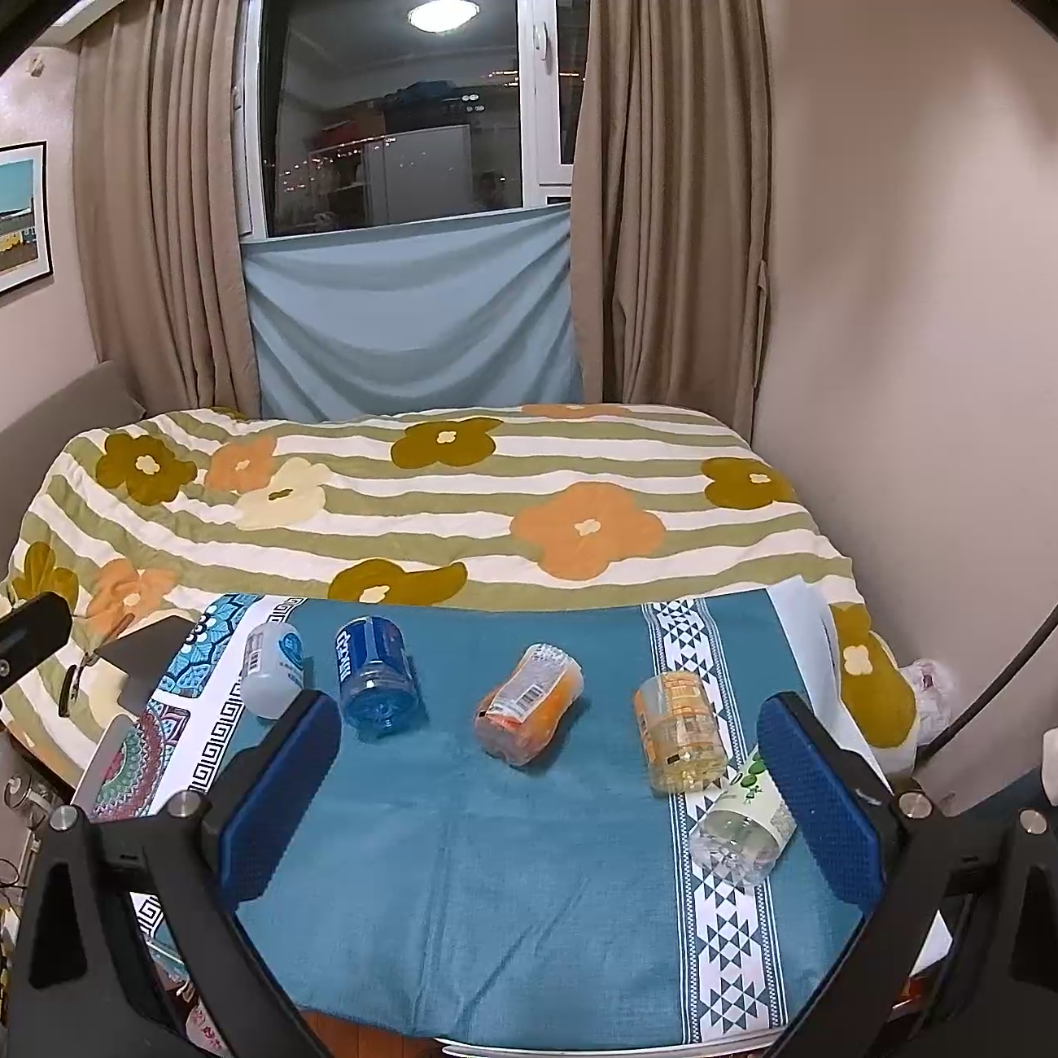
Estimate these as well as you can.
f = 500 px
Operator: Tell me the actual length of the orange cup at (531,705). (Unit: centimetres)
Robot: 9.9
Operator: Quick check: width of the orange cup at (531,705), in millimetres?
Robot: 54
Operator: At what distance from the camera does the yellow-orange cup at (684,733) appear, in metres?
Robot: 0.331
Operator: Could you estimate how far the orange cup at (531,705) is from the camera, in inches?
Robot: 14.1
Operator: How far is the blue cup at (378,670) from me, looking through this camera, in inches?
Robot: 14.8
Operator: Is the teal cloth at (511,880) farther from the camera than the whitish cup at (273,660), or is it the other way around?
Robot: whitish cup
